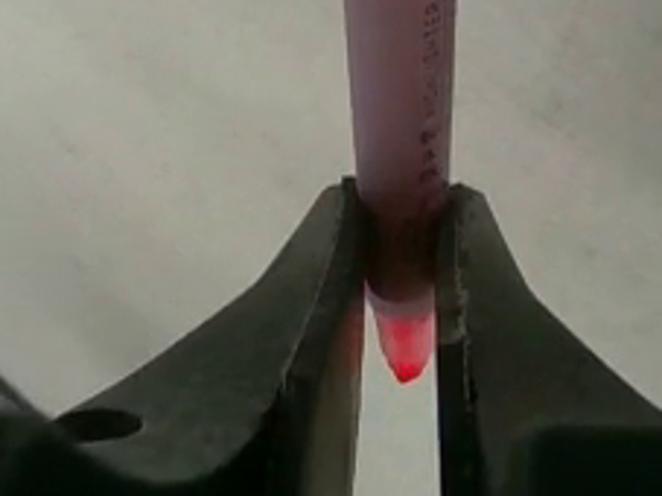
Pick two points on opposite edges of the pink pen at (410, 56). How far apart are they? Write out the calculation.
Real size ~ 1.1 cm
Edges: (348, 56), (453, 56)
Apparent size = 453 - 348 = 105 px
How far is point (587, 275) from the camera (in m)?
0.249
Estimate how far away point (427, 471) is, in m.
0.322
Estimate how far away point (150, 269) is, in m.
0.381
